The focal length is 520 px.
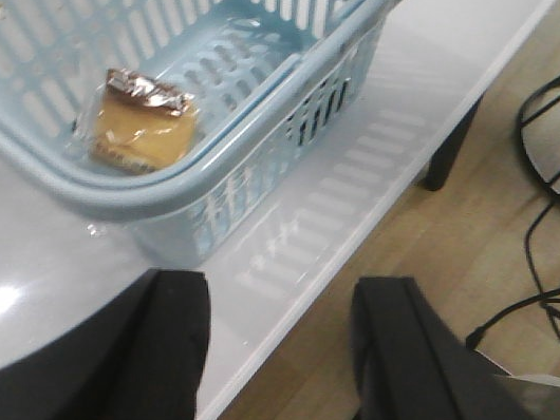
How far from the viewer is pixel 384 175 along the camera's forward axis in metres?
0.458

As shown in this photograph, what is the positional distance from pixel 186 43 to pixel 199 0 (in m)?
0.042

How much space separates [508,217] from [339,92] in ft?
3.472

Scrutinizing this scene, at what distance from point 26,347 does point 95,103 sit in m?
0.189

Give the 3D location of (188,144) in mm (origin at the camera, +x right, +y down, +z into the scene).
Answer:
(-74, -53, 418)

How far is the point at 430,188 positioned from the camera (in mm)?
1354

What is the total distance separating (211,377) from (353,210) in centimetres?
17.6

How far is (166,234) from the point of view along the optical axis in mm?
334

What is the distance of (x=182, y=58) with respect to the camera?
1.658 feet

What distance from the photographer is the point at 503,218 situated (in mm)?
1321

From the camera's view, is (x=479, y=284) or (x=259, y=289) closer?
(x=259, y=289)

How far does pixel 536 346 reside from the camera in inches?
46.13

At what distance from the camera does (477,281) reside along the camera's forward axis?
4.094 feet

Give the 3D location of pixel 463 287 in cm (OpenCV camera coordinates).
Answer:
(43.5, 18.4, 124.1)

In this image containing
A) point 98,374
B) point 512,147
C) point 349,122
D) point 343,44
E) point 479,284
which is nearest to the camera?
point 98,374

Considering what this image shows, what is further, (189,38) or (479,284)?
(479,284)

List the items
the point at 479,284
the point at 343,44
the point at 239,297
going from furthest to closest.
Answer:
1. the point at 479,284
2. the point at 239,297
3. the point at 343,44

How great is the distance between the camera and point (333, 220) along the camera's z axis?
0.439 metres

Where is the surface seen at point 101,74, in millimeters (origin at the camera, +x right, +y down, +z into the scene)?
(-153, -117, 446)

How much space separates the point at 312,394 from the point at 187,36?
2.857 ft

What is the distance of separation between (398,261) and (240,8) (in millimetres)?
885

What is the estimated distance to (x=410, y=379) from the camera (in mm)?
82

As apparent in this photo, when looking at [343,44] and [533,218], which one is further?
[533,218]
